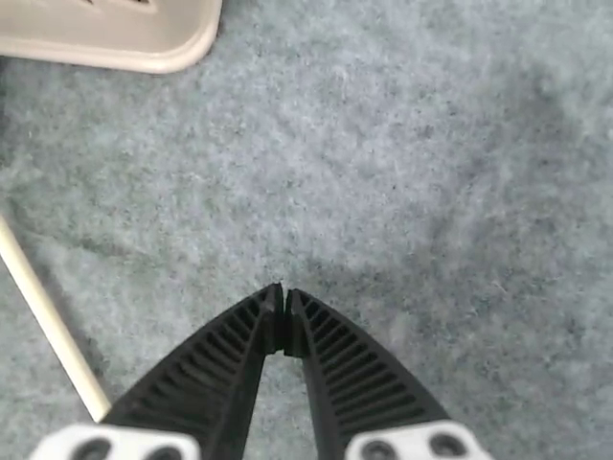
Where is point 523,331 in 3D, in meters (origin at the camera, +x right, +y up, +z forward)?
(0.066, -0.032, 0.137)

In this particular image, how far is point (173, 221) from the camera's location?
0.475 feet

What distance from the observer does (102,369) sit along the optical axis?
137mm

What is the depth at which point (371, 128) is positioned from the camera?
15.0 cm

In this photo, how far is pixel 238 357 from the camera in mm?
99

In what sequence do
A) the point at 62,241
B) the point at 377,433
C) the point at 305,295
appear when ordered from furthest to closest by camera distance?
1. the point at 62,241
2. the point at 305,295
3. the point at 377,433

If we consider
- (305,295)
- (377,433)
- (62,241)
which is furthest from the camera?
(62,241)

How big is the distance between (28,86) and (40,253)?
60mm

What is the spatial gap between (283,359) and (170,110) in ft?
0.31

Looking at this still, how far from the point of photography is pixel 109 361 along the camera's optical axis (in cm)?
13.7

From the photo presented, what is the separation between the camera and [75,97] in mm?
152

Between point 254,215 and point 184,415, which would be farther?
point 254,215

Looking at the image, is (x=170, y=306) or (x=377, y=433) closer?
(x=377, y=433)

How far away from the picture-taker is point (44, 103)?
5.96 inches

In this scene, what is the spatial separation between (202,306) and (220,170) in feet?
0.15

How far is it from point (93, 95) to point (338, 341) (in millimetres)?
121

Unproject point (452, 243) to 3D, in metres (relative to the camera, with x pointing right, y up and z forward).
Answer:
(0.045, -0.004, 0.142)

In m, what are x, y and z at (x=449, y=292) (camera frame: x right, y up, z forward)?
(0.043, -0.020, 0.140)

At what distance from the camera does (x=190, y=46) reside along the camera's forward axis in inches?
5.85

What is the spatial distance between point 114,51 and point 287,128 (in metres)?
0.06

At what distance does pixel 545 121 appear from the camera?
0.15 meters

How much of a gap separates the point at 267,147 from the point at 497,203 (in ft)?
0.26
